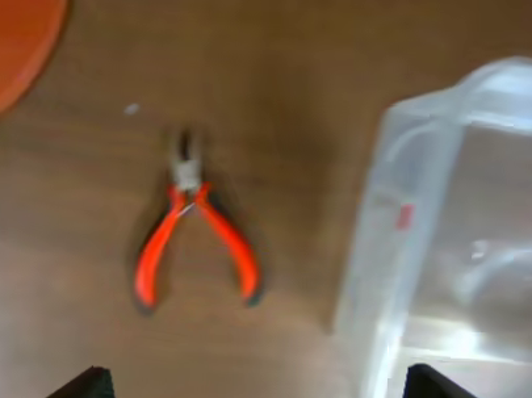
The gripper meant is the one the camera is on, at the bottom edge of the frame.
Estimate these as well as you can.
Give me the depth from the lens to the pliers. 24.5 cm or so.
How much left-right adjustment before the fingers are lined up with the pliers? 4.2 cm to the left.
